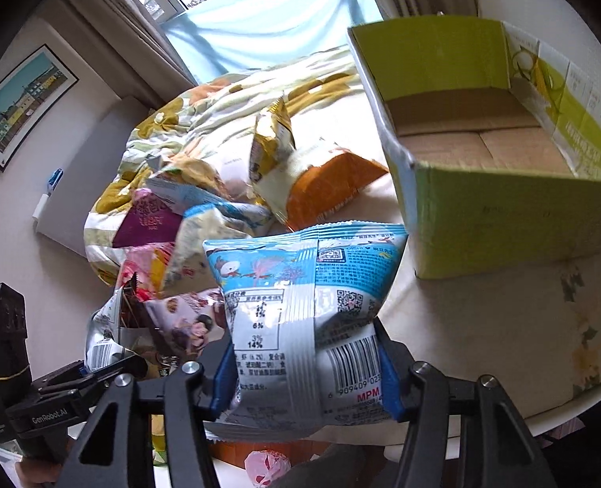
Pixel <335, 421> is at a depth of 77 millimetres.
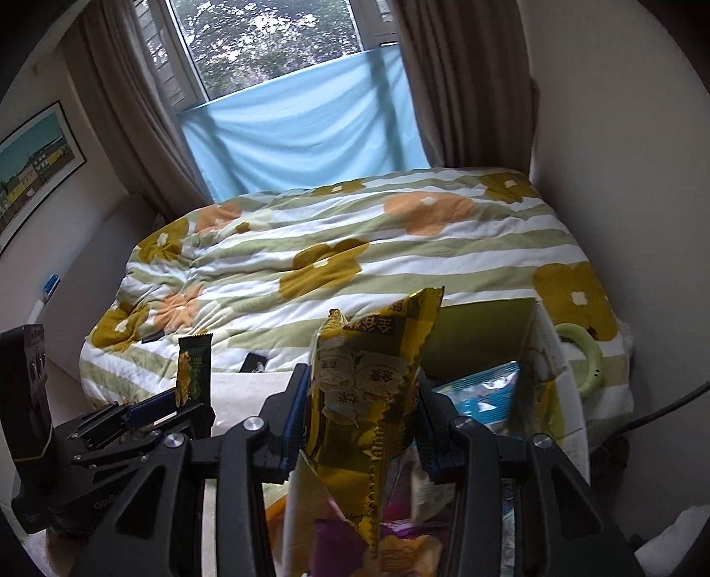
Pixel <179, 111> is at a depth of 982 millimetres.
